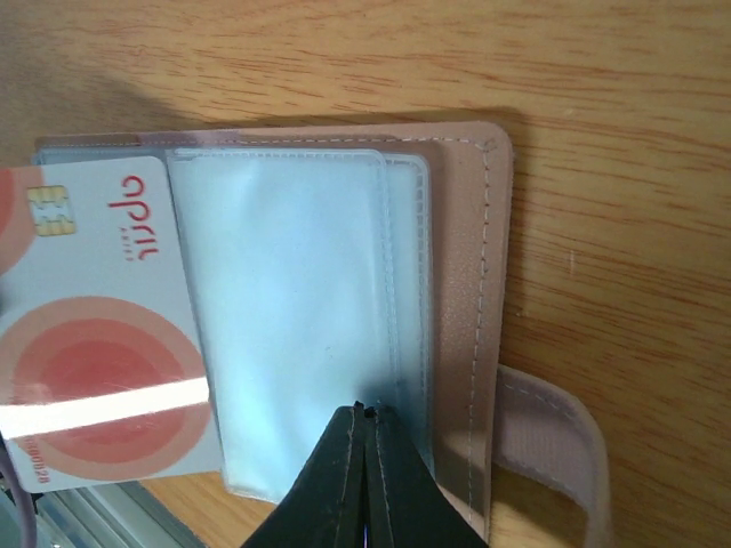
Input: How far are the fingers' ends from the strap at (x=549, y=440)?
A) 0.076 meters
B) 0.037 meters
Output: B)
